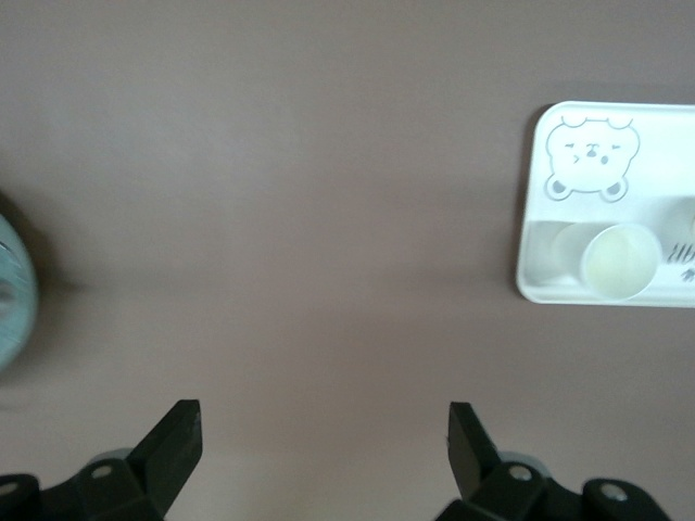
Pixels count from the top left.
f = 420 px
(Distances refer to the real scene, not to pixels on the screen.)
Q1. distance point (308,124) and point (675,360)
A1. about 529 mm

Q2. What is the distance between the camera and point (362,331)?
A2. about 504 mm

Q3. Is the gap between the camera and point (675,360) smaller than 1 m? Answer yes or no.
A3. yes

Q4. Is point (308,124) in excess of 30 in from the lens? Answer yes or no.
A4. no

